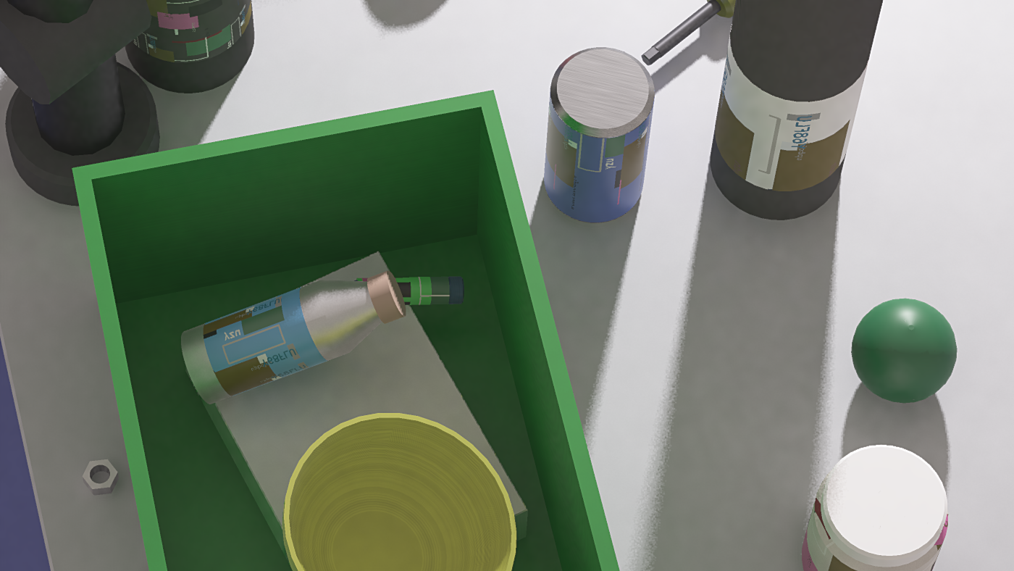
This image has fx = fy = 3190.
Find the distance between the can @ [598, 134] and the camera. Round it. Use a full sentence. Measured from the camera, the can @ [598, 134] is 2.0 meters away.
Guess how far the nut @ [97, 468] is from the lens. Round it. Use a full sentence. The nut @ [97, 468] appears at a camera distance of 2.0 meters.
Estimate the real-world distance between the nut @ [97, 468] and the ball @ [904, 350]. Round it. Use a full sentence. The estimated distance from the ball @ [904, 350] to the nut @ [97, 468] is 0.5 meters.
